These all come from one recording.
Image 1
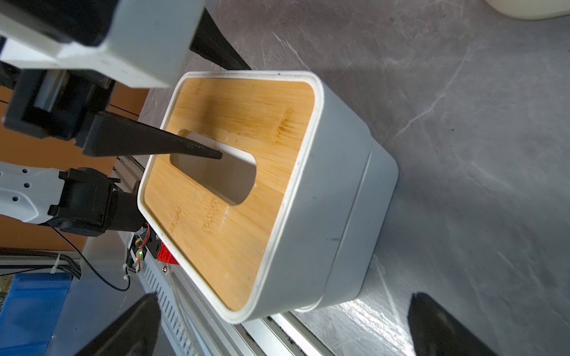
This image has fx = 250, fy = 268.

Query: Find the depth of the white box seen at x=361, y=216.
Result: 7.0 inches
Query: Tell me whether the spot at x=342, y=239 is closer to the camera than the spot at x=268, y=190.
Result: no
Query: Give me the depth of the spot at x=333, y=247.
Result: 6.4 inches
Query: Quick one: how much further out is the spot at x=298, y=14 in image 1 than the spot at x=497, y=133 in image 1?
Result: 6.4 inches
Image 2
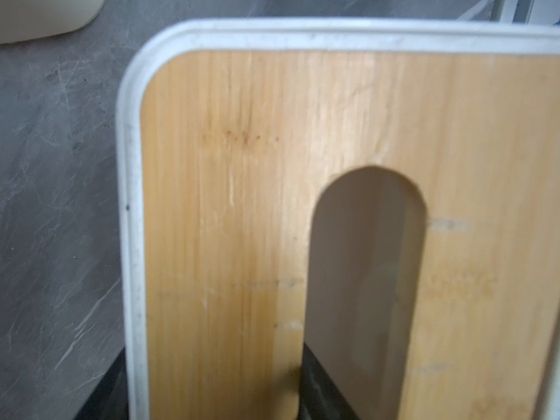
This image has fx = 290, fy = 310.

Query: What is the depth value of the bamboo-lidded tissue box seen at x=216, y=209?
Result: 2.7 inches
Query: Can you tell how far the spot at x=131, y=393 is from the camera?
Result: 2.8 inches
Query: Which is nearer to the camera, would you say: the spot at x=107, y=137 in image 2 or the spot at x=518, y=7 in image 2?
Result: the spot at x=107, y=137 in image 2
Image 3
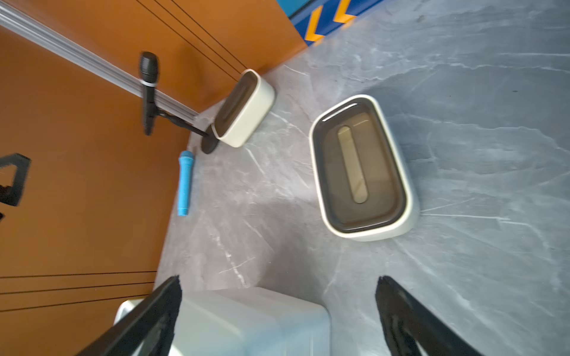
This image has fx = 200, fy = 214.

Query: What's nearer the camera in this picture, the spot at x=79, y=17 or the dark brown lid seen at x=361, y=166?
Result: the dark brown lid seen at x=361, y=166
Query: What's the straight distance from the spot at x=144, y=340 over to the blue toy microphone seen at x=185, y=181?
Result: 28.8 inches
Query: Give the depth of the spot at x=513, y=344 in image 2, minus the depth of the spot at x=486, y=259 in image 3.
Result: -5.2 inches
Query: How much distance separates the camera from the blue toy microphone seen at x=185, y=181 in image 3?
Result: 29.0 inches
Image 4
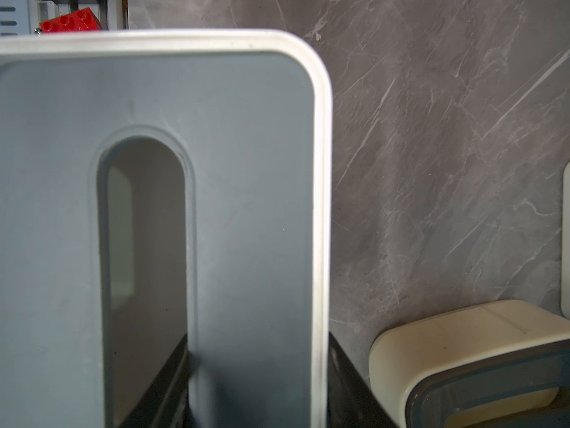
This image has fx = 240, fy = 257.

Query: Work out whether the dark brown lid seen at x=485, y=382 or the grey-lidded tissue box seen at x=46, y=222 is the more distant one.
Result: the dark brown lid
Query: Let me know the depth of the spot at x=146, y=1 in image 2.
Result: 7.3 inches
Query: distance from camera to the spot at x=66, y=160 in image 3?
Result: 24.4 inches
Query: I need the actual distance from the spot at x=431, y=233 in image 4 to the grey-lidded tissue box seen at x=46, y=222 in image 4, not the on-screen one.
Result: 13.1 inches
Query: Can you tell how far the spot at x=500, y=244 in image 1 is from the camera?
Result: 6.4 inches
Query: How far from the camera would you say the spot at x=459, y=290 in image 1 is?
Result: 6.7 inches
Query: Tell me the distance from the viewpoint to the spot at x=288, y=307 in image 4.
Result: 3.4 inches
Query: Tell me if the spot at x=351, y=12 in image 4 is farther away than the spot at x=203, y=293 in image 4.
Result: yes
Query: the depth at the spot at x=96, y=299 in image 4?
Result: 3.0 inches
